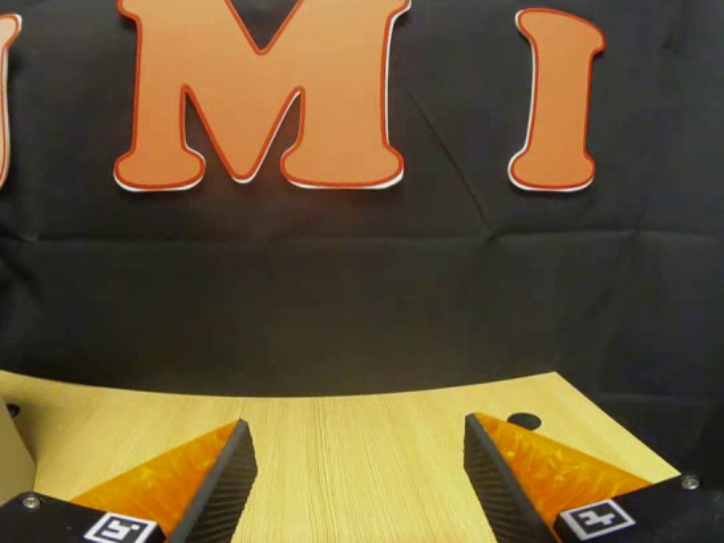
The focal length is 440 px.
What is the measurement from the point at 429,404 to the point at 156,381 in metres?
0.483

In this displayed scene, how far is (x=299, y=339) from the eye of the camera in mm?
675

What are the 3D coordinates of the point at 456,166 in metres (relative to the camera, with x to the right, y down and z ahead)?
(0.145, -0.179, 0.626)

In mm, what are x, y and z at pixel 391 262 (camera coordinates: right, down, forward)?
(45, -16, 660)

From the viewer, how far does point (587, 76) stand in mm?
610

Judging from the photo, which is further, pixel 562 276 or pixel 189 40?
pixel 562 276

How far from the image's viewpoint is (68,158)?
0.498m

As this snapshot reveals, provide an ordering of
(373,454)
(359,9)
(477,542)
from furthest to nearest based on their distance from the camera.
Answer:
(373,454) → (359,9) → (477,542)

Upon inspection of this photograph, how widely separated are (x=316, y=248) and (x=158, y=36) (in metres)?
0.417

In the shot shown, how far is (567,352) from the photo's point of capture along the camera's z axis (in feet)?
2.718

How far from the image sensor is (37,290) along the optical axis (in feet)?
1.851

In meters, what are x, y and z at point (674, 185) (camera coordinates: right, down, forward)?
(0.692, -0.196, 0.746)

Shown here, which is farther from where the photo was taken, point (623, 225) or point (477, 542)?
point (623, 225)

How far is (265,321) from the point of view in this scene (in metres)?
0.651

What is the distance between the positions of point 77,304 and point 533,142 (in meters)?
0.802

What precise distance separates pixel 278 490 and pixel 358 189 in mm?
493

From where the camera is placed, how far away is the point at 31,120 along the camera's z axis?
460mm

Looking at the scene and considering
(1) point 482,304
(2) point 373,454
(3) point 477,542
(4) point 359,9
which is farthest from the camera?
(1) point 482,304

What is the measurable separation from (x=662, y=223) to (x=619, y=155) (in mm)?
228

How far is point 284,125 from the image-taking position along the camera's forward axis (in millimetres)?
543

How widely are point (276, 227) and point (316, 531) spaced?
0.469 m

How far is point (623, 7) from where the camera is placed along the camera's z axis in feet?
1.929
